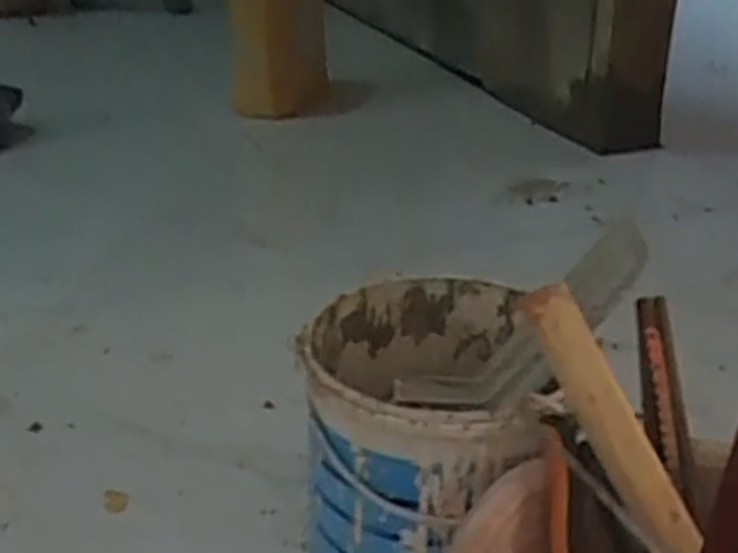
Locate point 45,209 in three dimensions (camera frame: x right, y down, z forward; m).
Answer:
(-0.427, -0.088, 1.318)

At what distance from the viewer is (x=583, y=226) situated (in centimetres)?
122.7

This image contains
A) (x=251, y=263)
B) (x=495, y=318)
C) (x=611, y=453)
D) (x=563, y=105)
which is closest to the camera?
(x=611, y=453)

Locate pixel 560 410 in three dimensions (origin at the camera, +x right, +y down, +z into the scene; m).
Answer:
(0.098, 0.069, 0.499)

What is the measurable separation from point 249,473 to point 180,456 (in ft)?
0.194

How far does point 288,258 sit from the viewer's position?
1287 millimetres

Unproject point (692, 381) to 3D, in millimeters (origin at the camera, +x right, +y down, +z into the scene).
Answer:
(304, 99, 916)

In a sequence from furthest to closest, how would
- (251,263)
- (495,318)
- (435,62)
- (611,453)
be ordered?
(435,62)
(251,263)
(495,318)
(611,453)

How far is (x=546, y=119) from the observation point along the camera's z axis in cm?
172.2

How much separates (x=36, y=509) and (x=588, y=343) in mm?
462

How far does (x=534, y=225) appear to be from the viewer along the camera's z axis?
4.121 ft

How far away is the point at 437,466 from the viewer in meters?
0.535

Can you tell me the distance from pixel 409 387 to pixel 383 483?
8.7cm

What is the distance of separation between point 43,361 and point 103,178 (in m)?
0.492

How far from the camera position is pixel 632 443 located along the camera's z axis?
0.485 meters

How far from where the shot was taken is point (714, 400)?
921mm

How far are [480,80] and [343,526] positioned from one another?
1335 millimetres

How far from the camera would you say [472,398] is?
61.3 centimetres

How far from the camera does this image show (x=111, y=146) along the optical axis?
144.1cm

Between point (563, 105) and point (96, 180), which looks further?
point (563, 105)

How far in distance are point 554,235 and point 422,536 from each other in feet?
2.309

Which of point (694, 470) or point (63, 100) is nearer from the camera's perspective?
point (694, 470)

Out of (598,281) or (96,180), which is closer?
(598,281)
